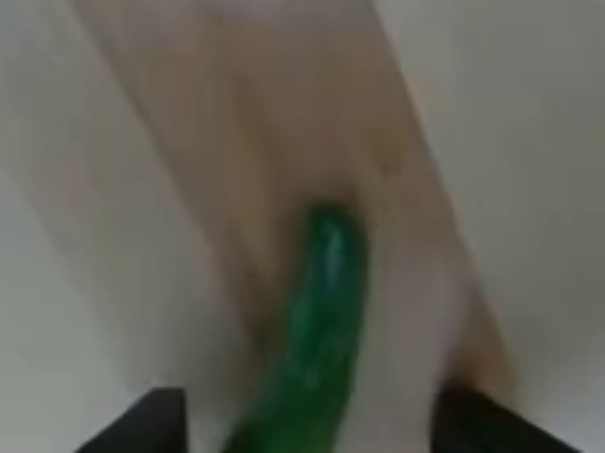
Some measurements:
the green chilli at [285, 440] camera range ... 9.4 cm
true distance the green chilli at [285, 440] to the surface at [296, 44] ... 3.9 cm
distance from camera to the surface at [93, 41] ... 8.8 cm
